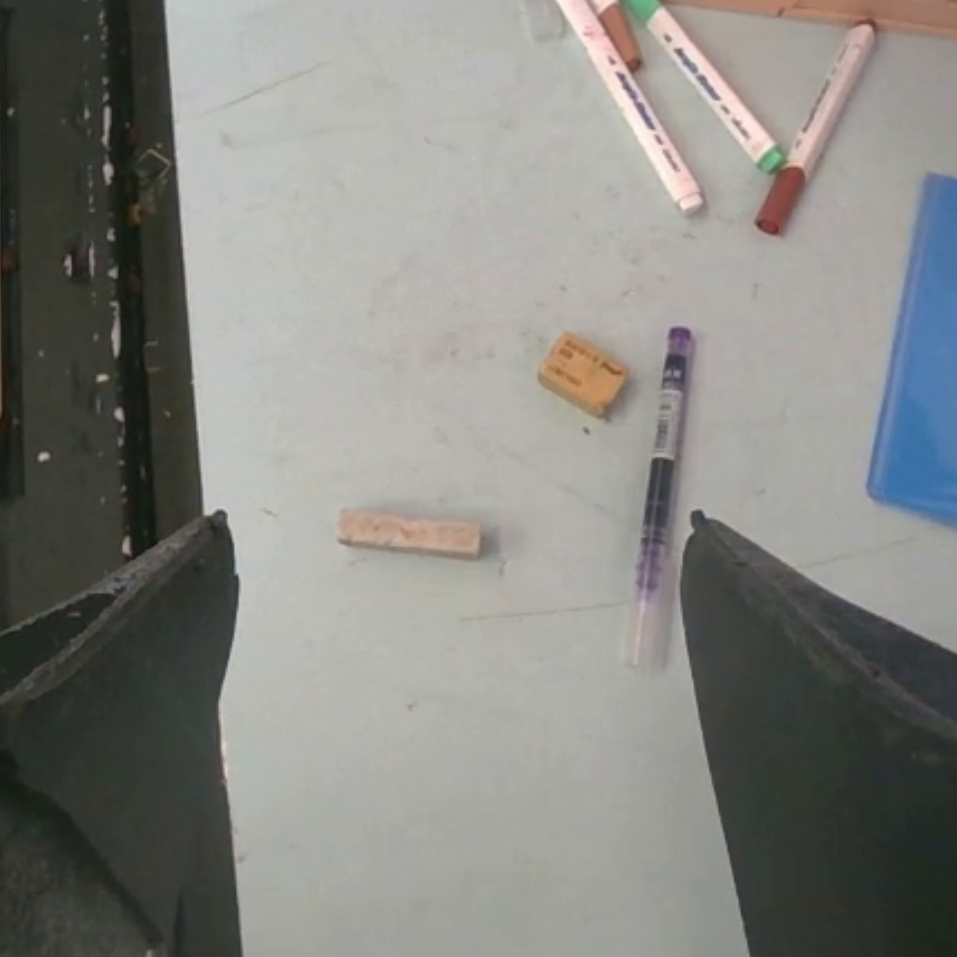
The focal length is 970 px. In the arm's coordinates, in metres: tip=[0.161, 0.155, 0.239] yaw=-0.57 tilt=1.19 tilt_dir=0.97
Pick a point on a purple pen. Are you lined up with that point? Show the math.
Purple pen: pixel (659, 480)
Spot straight below the gripper: (427, 648)
Error right in the image ~ 0.092 m
Error up in the image ~ 0.065 m
Image right, in the arm's axes = (cos(yaw), sin(yaw)) = (cos(-0.57), sin(-0.57)) = (0.842, -0.540)
Image up, in the arm's axes = (-sin(yaw), cos(yaw)) = (0.540, 0.842)
Move = error right * image right + error up * image up = 0.092 * (0.842, -0.540) + 0.065 * (0.540, 0.842) = (0.113, 0.005) m
New position = tip + move = (0.161, 0.155) + (0.113, 0.005) = (0.274, 0.160) m
Length of the move = sqrt(0.113**2 + 0.005**2) = 0.113 m
Lined up (within 0.02 m)? 0.113 >= 0.02, so no
